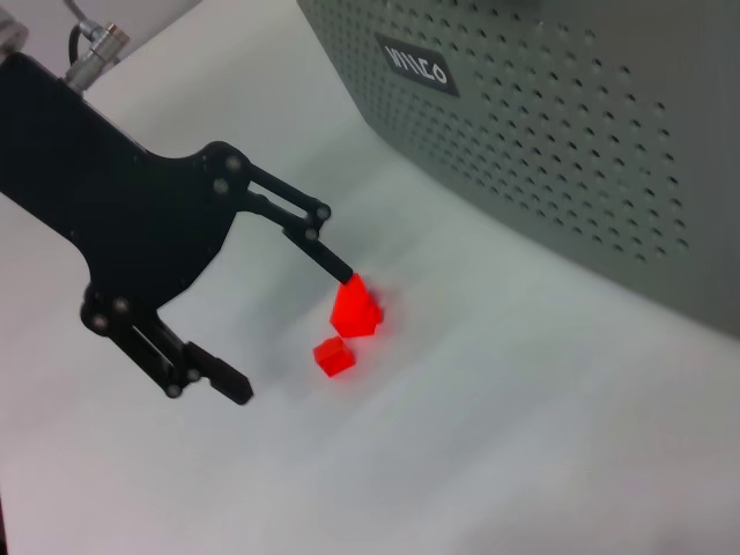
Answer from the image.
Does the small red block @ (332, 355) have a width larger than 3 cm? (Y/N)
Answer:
N
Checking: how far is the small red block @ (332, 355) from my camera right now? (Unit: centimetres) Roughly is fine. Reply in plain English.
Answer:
It's roughly 34 cm from the lens.
